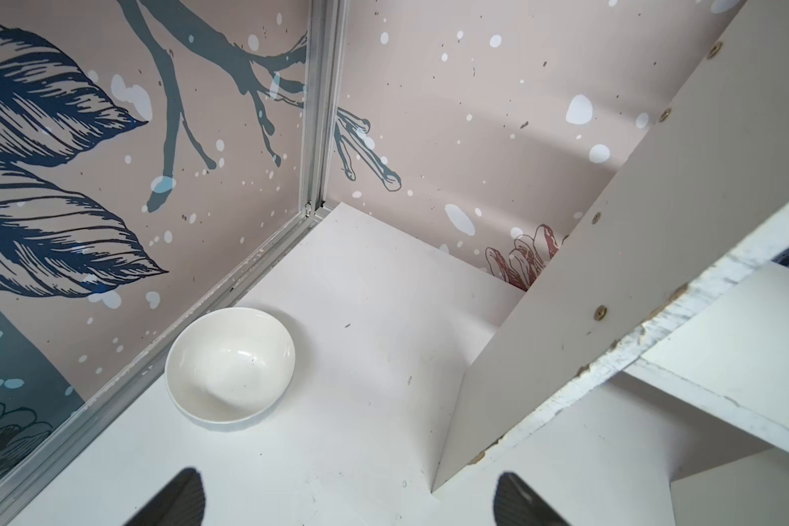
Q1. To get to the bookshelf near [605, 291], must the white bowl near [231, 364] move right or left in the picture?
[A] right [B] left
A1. A

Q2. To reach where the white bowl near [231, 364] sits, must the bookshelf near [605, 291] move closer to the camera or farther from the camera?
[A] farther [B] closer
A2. A

